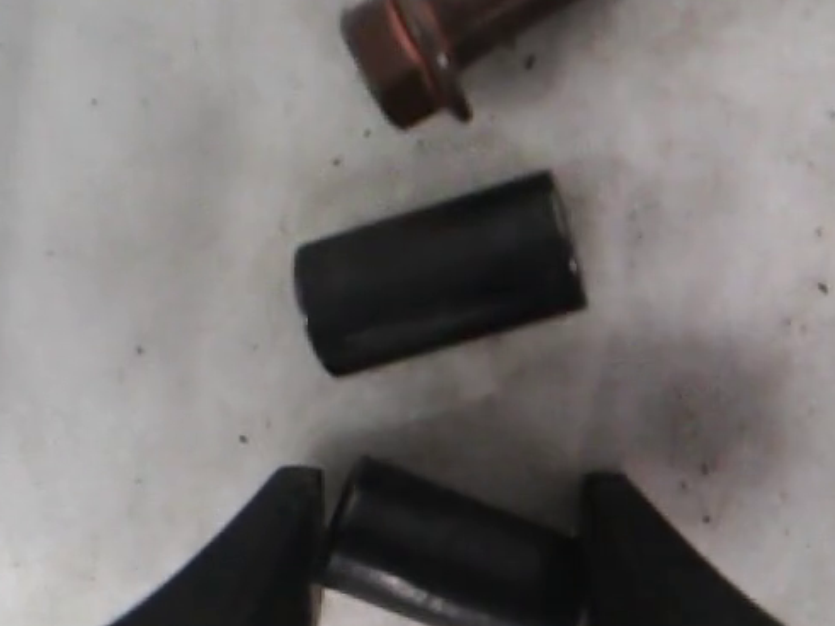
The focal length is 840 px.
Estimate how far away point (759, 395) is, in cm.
11.5
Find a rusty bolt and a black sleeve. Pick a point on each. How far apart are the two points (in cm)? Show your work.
Rusty bolt: pixel (405, 39), depth ≈ 9.1 cm
Black sleeve: pixel (454, 563), depth ≈ 10.6 cm
Offset in the image plane ≈ 6.2 cm
Depth offset = 10.6 - 9.1 = 1.5 cm
Straight-line distance = sqrt(offset in the image plane^2 + depth offset^2) = sqrt(6.2^2 + 1.5^2) = 6.4 cm
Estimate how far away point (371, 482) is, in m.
0.109
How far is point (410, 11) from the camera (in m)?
0.089
